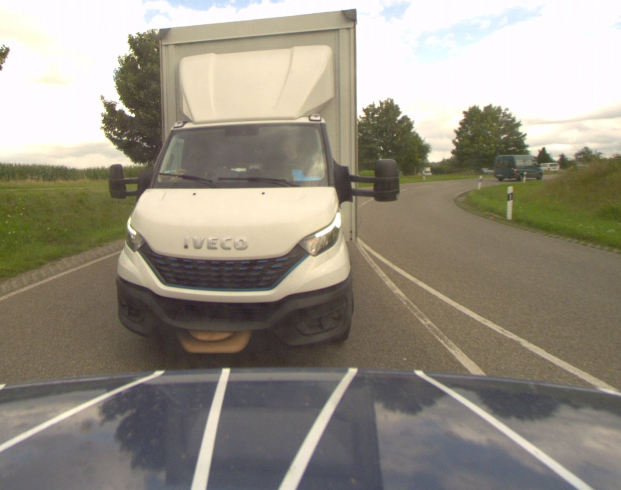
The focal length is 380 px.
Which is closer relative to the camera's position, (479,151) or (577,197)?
(577,197)

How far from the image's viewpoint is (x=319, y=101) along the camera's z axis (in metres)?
4.13

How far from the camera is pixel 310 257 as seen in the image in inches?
111

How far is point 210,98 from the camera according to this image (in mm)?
4044

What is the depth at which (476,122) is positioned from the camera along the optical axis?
61.7 meters

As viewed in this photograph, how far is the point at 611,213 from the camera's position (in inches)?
582

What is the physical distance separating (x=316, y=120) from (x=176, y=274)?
239cm

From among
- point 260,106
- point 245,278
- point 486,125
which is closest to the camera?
point 245,278

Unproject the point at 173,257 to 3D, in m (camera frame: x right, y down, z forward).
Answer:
(-1.03, 0.11, 2.68)

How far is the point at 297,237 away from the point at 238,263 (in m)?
0.49

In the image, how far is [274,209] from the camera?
3.18 meters

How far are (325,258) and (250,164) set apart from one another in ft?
6.87

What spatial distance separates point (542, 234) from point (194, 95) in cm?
1102

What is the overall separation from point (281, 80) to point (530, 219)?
11.9 metres

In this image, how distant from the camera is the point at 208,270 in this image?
2.66m

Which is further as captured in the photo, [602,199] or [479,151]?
[479,151]

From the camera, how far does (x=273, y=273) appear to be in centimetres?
269

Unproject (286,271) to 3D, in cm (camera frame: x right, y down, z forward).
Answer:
(-20, 18, 273)

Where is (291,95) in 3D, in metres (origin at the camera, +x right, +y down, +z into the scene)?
(-0.23, -1.62, 3.96)

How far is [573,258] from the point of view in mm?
8974

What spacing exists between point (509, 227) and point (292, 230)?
11860 mm

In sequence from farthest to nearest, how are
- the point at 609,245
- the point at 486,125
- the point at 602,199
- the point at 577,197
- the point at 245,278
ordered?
the point at 486,125, the point at 577,197, the point at 602,199, the point at 609,245, the point at 245,278

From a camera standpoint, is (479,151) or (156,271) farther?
(479,151)
